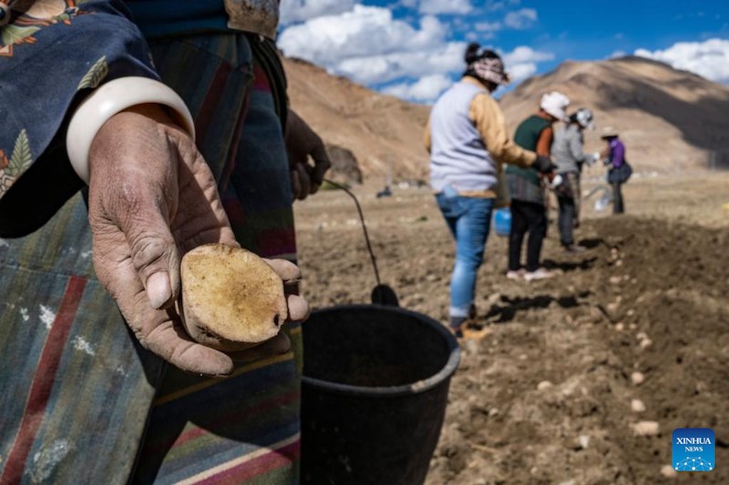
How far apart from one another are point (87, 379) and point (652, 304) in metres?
4.16

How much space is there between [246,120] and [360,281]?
4.22 meters

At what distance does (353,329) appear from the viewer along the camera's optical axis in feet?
7.52

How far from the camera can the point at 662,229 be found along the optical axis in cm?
699

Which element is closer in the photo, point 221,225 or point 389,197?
point 221,225

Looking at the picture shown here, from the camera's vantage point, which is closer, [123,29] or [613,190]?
[123,29]

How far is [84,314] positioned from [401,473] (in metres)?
1.07

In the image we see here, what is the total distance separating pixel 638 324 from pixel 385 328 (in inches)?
101

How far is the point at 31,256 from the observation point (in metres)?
0.91

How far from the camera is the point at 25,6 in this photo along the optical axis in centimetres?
86

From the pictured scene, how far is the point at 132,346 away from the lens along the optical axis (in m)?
0.94

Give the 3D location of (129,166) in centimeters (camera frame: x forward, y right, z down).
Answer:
(73, -28, -9)

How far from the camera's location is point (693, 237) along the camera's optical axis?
6441mm

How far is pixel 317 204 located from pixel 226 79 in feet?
39.1

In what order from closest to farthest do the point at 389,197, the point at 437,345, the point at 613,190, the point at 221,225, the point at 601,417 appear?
the point at 221,225, the point at 437,345, the point at 601,417, the point at 613,190, the point at 389,197

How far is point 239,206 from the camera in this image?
1.16m

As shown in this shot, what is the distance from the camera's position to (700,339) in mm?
3529

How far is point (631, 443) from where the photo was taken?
105 inches

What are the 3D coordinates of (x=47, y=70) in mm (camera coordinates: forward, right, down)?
(822, -427, -232)

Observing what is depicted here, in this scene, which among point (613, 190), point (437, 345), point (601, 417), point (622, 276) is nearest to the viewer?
point (437, 345)

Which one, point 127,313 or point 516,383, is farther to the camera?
point 516,383

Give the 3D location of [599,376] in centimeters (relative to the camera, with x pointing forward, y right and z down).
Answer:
(327, 126, 72)

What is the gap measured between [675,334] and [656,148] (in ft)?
168
